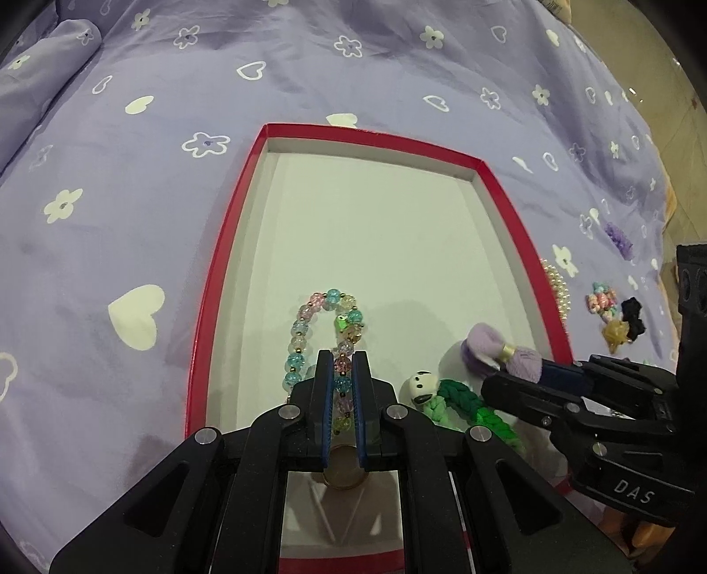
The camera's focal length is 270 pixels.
Prompt: the depth at the surface at (541, 229)? No need to be exact. Use a full sentence.
Response: The scene depth at the surface at (541, 229) is 0.23 m.

Prompt: How far back from the lens is the surface at (188, 406)? No need to be exact. Use a full sentence.
Response: Along the camera's viewing axis, the surface at (188, 406) is 0.09 m out.

Prompt: What's the depth of the surface at (153, 241) in this frame? No need to be exact. Use a full sentence.
Response: The surface at (153, 241) lies at roughly 0.14 m from the camera.

Prompt: Does the camera see the surface at (413, 192) from a shorter distance than the surface at (333, 472)? (yes/no)
Response: No

Prompt: Looking at this photo, what's the depth of the surface at (316, 344)? No need to be exact. Use a full sentence.
Response: The distance between the lens and the surface at (316, 344) is 0.14 m.

